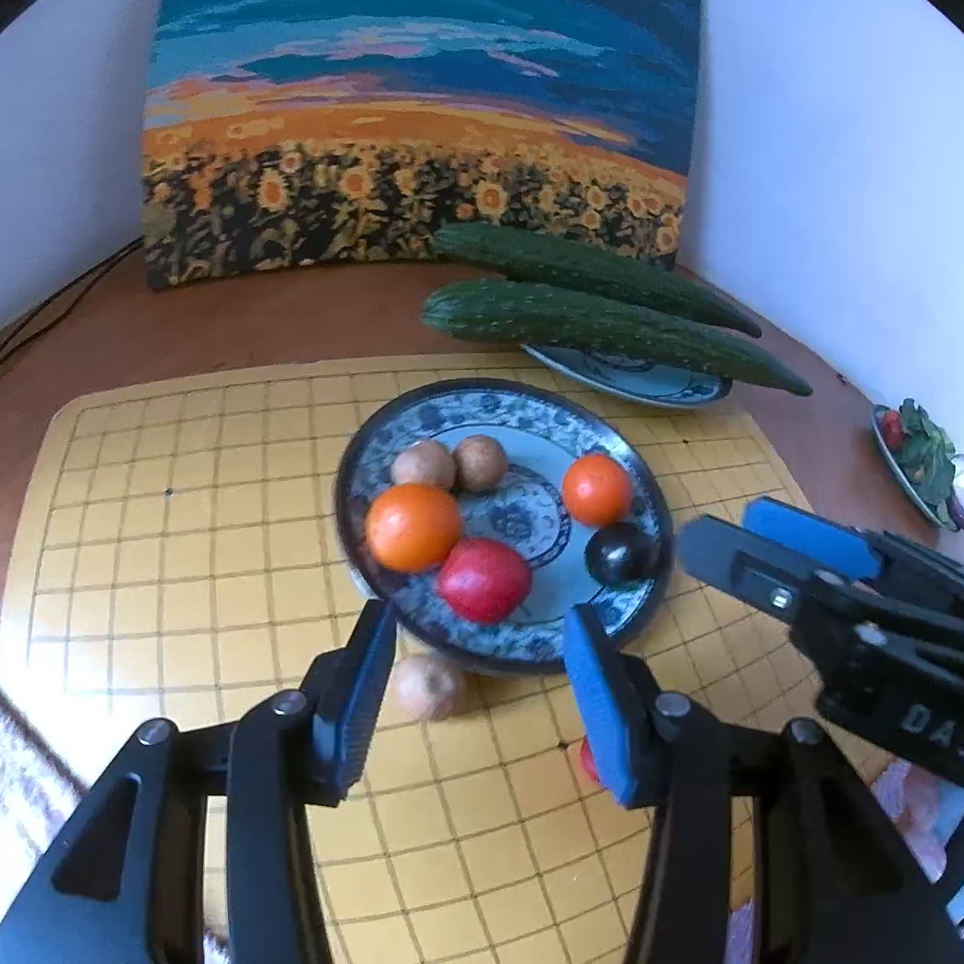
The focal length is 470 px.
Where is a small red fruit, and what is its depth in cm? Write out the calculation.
Location: (485, 576)
Edge pixels: (445, 560), (521, 602)
Size in the image = sqrt((521 - 445)**2 + (602 - 560)**2) = 87 px
True size ~ 2.9 cm
Distance = focal length * true size / size in the image = 470 * 2.9 / 87 = 15.7 cm
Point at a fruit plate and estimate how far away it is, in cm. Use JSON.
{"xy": [544, 432], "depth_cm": 23.9}
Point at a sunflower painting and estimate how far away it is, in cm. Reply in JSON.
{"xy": [324, 118], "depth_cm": 24.7}
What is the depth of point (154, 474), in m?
0.183
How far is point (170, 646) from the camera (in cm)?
14.3
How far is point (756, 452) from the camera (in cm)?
28.3
